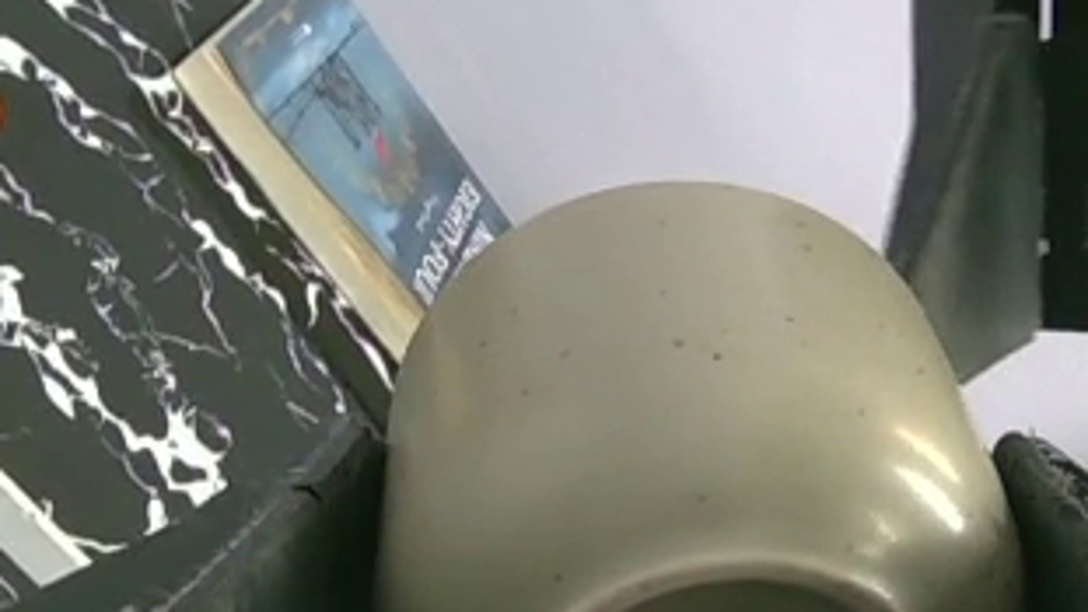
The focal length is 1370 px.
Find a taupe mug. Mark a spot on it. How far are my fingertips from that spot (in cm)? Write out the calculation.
Where the fingertips would meet: pixel (701, 466), depth ≈ 14.9 cm
Taupe mug: pixel (697, 575), depth ≈ 10.2 cm
Ahead = object depth − fingertip depth = 10.2 − 14.9 = -4.7 cm
Right of the fingertips ≈ 0.0 cm
Down from the fingertips ≈ 0.2 cm
Total distance = √(ahead² + right² + down²) = √((-4.7)² + 0.0² + 0.2²) = 4.7 cm
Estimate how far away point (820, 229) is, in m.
0.138
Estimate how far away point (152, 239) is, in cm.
50.2
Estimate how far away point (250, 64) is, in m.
0.571
